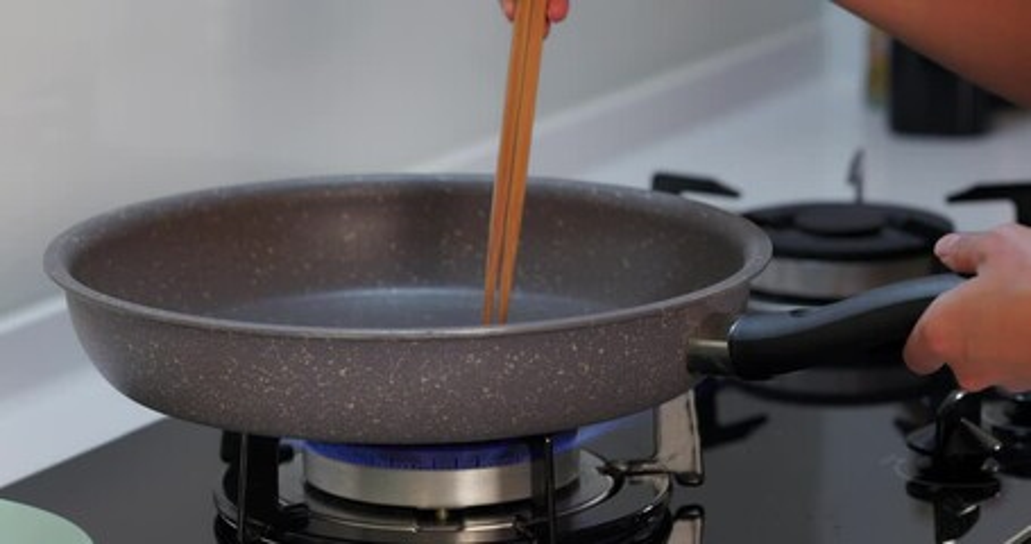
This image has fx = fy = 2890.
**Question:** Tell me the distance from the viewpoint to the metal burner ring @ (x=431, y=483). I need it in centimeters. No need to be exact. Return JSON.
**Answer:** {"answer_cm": 115}

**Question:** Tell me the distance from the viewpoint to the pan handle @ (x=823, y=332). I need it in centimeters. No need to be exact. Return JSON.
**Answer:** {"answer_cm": 109}

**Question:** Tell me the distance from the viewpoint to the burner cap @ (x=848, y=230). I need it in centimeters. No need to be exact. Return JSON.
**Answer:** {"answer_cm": 148}

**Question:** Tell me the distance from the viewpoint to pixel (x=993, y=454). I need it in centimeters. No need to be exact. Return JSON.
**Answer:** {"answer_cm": 126}

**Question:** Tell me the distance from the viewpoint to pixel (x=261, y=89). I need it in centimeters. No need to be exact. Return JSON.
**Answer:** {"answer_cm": 143}

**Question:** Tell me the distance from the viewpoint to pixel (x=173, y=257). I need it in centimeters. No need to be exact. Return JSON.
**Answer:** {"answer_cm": 127}

